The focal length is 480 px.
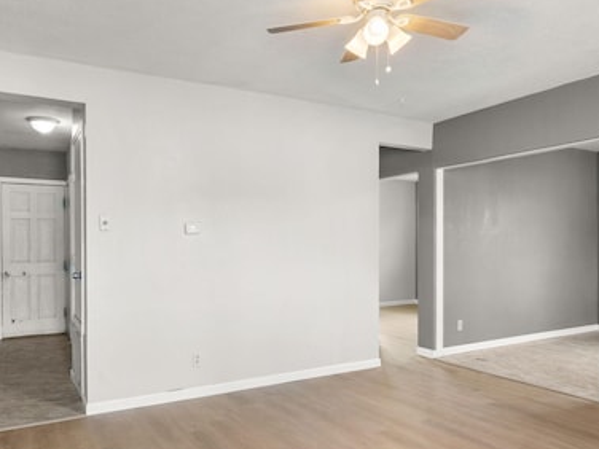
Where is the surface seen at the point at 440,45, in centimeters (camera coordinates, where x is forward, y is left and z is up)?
(352, -96, 124)

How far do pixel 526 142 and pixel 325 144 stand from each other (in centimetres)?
188

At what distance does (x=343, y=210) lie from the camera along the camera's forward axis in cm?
497

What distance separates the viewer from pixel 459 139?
17.9ft

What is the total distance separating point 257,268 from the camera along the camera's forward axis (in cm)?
440

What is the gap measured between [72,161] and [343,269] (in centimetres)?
288

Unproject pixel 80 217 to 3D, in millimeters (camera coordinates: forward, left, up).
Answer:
(3786, 1810, 57)

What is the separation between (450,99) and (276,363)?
301 cm

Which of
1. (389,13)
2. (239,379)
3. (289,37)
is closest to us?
(389,13)

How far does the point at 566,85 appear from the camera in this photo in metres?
4.49

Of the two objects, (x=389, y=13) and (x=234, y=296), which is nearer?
(x=389, y=13)

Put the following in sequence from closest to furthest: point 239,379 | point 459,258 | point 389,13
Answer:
point 389,13 → point 239,379 → point 459,258

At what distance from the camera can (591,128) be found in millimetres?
4343

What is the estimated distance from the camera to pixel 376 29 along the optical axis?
2603mm

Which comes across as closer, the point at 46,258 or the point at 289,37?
the point at 289,37

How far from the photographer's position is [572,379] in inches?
188

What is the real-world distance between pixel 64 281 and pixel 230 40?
16.0 feet

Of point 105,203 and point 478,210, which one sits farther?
point 478,210

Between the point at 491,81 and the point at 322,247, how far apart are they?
6.77 ft

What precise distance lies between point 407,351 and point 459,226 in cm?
162

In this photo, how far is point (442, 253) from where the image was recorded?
5634 millimetres

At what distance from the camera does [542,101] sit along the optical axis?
469 cm

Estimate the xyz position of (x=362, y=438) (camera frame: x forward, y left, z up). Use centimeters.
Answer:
(323, -42, -146)
